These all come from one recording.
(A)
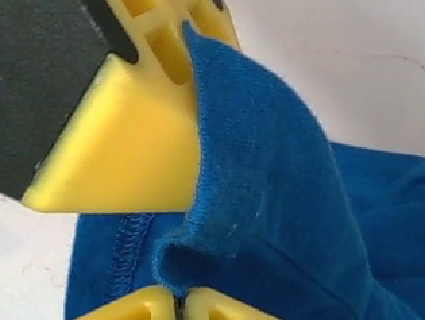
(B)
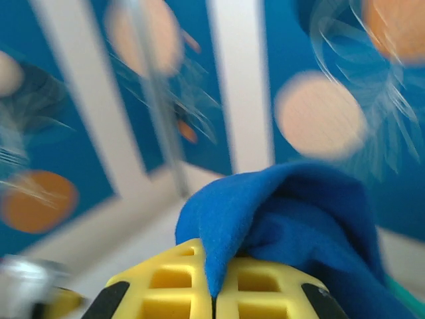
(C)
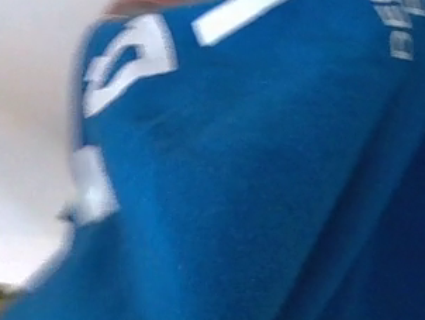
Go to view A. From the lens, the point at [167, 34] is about 91 millimeters away.
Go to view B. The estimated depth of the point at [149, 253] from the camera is 759 millimeters.
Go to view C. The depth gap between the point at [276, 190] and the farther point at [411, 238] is 114 millimeters.
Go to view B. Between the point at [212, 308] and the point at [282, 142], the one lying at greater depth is the point at [282, 142].
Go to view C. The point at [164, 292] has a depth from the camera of 80 millimeters.
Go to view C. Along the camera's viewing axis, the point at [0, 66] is 408 millimeters out.
